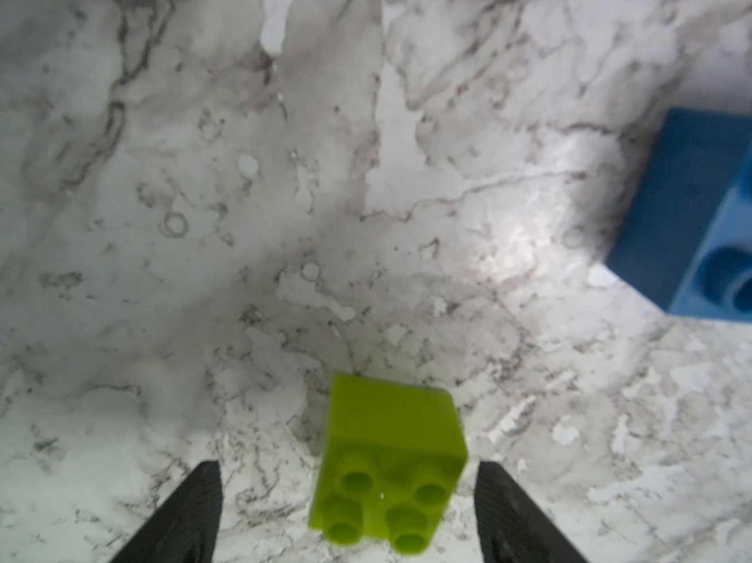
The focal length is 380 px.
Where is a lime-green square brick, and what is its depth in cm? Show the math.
Location: (395, 457)
Opposite edges: (324, 456), (458, 478)
Apparent size = √((458 - 324)² + (478 - 456)²) = 136 px
Actual size ≈ 3.0 cm
Depth = focal length · actual size / apparent size = 380 · 3.0 / 136 = 8.4 cm
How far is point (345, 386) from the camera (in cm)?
9.2
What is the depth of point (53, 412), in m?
0.10
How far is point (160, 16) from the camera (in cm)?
6.6
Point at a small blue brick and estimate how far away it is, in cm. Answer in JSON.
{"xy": [746, 235], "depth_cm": 6.4}
